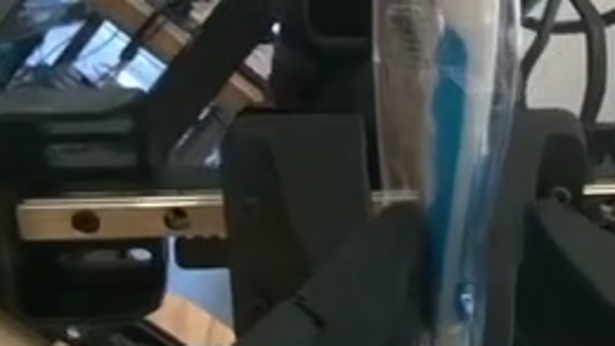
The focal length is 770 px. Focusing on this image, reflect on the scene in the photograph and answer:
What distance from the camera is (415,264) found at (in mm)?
88

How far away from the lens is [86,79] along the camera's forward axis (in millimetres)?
3008

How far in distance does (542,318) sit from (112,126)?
0.396ft

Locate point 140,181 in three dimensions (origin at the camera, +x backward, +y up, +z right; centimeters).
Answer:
(-19.0, -0.1, -3.9)

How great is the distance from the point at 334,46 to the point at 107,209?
6.4cm

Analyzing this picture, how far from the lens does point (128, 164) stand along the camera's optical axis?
0.621 ft

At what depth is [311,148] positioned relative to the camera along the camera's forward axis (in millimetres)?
158

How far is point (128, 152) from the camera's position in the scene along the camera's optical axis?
0.19 metres

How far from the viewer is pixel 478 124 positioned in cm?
9.7

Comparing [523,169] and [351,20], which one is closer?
[523,169]

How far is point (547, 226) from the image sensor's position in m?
0.09

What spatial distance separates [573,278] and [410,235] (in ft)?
0.07

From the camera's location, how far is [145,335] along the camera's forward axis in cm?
70.8

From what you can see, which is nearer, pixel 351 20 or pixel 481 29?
pixel 481 29

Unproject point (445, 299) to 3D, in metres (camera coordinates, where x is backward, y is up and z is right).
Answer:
(-0.102, -0.017, 0.019)

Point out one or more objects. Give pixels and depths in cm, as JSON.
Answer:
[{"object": "wrapped toothbrush about mid-length", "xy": [448, 278], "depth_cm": 10.2}]

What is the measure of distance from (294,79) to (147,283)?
6.2cm

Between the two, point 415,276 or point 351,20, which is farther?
point 351,20
